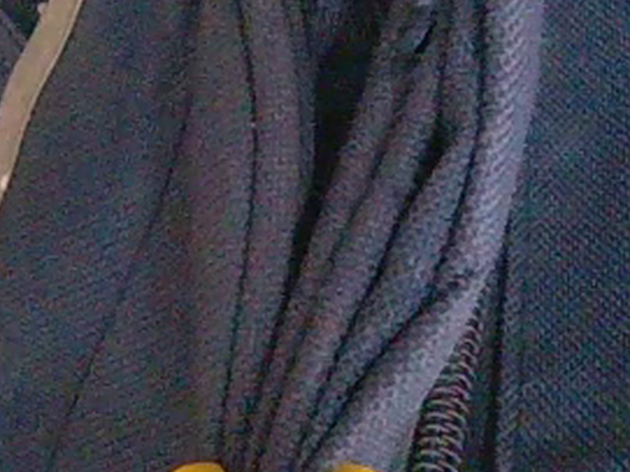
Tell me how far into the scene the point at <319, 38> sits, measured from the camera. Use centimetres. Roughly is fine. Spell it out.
thirteen centimetres
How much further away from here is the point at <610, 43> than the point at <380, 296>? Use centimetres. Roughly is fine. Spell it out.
four centimetres
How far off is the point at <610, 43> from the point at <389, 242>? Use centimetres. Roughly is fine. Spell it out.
six centimetres
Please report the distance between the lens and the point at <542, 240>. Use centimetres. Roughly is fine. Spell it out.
thirteen centimetres
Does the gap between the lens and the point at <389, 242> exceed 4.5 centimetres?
yes
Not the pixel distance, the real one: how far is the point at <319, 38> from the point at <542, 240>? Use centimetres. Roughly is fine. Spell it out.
four centimetres
